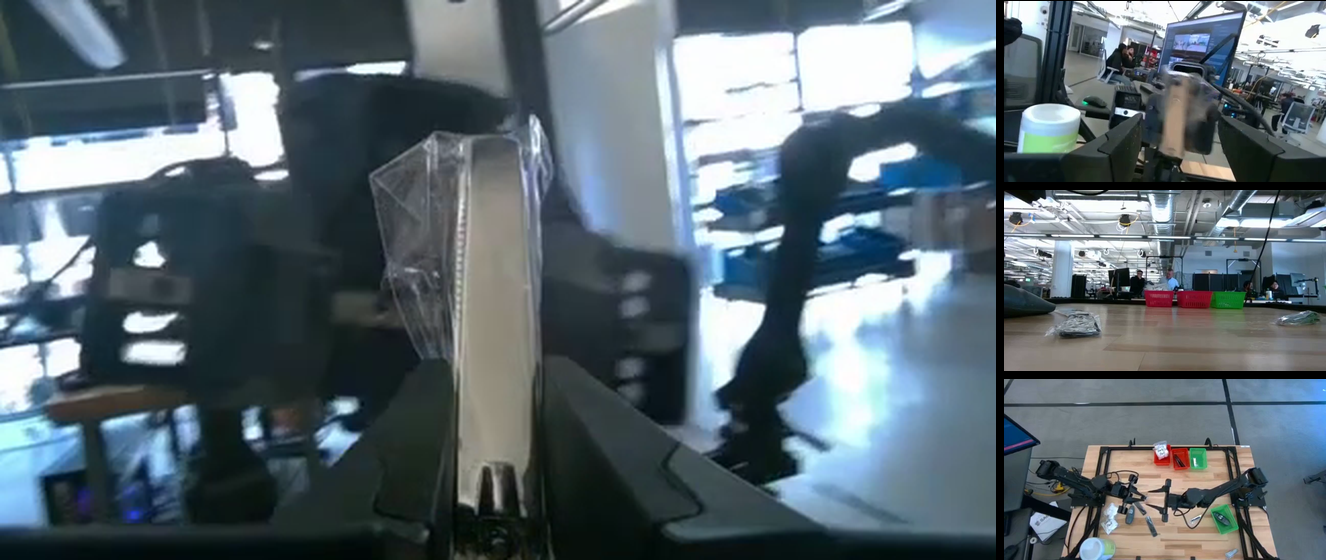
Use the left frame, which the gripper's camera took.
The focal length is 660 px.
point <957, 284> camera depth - 17 feet
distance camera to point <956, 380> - 11 feet
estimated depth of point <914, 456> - 9 feet
